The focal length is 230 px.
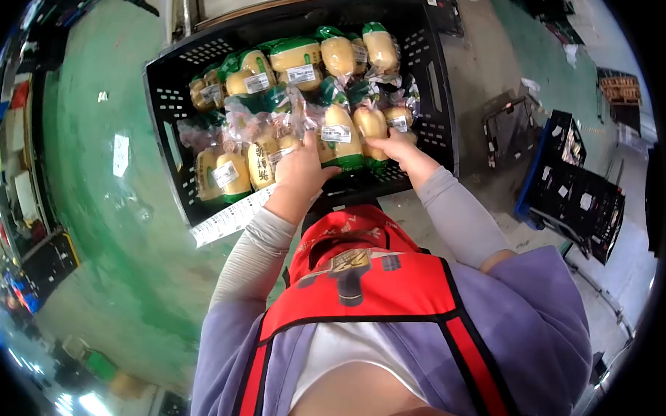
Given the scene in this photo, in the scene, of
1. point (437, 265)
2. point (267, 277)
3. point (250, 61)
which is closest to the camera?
point (437, 265)

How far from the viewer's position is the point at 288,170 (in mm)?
365

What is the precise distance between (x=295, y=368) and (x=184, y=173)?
44.2 centimetres

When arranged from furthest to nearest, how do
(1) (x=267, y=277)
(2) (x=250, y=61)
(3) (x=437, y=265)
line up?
(2) (x=250, y=61)
(1) (x=267, y=277)
(3) (x=437, y=265)

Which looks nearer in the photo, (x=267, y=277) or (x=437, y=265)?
(x=437, y=265)

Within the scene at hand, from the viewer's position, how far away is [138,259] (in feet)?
3.962

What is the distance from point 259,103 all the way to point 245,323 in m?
0.426

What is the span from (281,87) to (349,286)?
396mm

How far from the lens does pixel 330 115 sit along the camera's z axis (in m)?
0.457

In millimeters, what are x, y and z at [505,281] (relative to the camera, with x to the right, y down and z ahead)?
(188, 80, 185)

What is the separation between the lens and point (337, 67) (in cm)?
43.4

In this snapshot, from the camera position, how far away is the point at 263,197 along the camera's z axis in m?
0.417

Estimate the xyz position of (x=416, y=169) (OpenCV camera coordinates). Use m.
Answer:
(0.150, -0.068, 0.385)

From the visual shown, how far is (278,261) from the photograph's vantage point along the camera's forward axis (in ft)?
1.136

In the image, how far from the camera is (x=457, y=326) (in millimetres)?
165

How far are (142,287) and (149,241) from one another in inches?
19.18

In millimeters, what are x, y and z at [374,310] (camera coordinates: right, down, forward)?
(41, 99, 203)

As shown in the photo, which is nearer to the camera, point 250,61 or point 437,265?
point 437,265

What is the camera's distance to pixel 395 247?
471 millimetres

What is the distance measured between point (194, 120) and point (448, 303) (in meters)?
0.604

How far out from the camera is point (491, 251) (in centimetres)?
29.5

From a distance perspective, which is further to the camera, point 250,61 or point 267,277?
point 250,61

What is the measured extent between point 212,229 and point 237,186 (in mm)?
108
